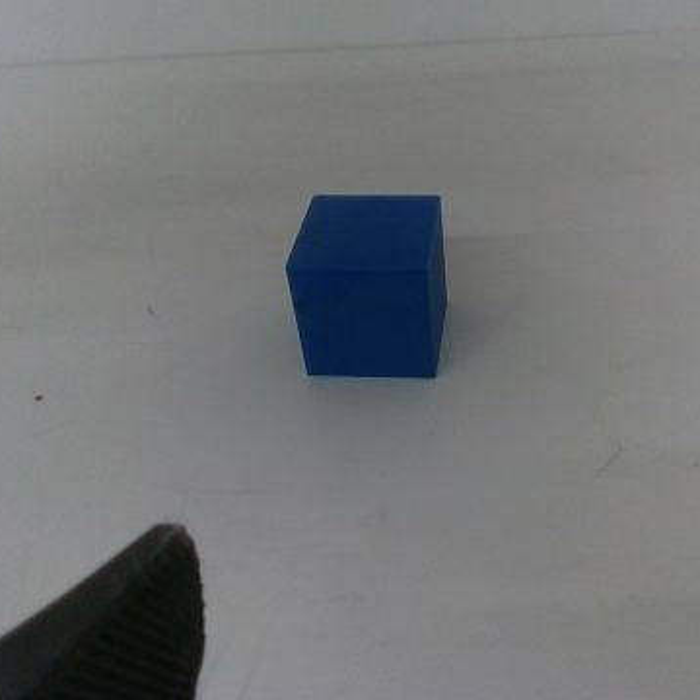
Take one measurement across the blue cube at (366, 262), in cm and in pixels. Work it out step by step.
Physical span ≈ 6.9 cm
Opposite edges: (366, 197), (366, 376)
Apparent span = 376 - 197 = 179 px
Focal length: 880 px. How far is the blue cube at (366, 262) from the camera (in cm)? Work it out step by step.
Distance = focal length * physical span / apparent span = 880 * 6.9 / 179 = 33.9 cm
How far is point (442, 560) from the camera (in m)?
0.267
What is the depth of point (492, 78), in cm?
55.7
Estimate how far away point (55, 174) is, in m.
0.494
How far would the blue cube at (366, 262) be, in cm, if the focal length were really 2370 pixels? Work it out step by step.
Distance = focal length * physical span / apparent span = 2370 * 6.9 / 179 = 91.4 cm
